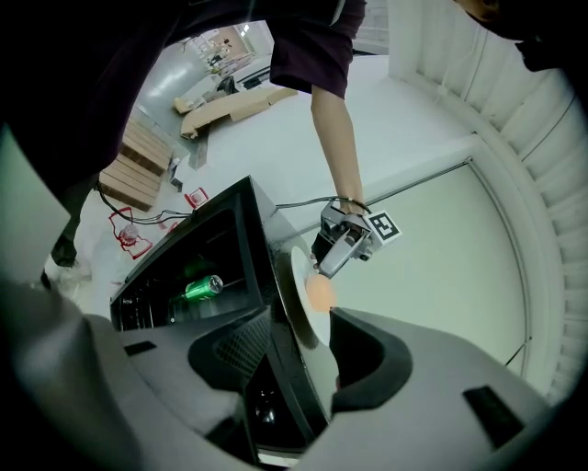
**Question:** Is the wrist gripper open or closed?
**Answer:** The gripper at the photo's edge is open, with a gap between its two fingers.

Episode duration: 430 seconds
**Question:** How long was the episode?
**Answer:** The episode lasted 430 seconds.

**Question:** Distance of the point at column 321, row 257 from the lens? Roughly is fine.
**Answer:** 300mm

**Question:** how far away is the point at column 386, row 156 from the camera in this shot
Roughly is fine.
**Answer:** 664mm

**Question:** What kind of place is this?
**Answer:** It looks like an indoor workspace with white walls and cardboard boxes in the background.

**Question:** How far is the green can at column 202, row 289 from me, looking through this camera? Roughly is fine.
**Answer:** 326mm

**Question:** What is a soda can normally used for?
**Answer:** It is normally used to hold a drink.

